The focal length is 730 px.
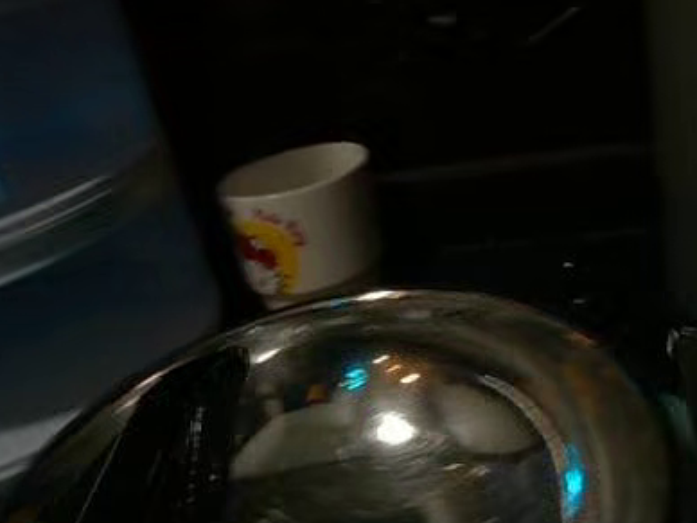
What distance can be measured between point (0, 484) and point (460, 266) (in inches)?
10.41

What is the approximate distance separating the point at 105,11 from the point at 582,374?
1.080ft

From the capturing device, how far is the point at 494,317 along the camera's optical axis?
240mm

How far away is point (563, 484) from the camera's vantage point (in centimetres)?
18.8

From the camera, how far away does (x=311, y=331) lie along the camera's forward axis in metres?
0.25

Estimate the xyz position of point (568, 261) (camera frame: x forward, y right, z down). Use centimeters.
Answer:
(41.8, 12.9, 0.0)

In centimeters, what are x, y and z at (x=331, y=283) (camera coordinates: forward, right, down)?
(42.2, -0.9, 1.2)

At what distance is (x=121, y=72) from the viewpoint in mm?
433

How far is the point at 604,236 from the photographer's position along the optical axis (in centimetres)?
42.9

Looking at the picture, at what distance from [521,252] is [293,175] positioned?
0.15m

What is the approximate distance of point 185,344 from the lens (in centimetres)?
42.3

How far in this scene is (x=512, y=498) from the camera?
0.19 metres

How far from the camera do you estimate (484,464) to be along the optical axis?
20.1 centimetres

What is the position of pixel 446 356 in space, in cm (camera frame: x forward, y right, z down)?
(23.4, 3.2, 3.0)

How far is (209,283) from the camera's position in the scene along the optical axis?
47.8cm
